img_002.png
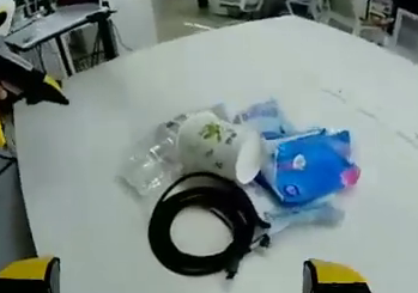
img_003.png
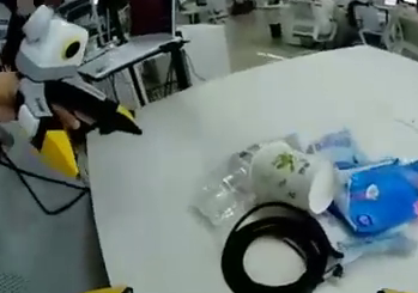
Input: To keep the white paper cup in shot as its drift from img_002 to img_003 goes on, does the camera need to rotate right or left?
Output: right
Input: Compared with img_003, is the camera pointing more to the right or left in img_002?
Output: right
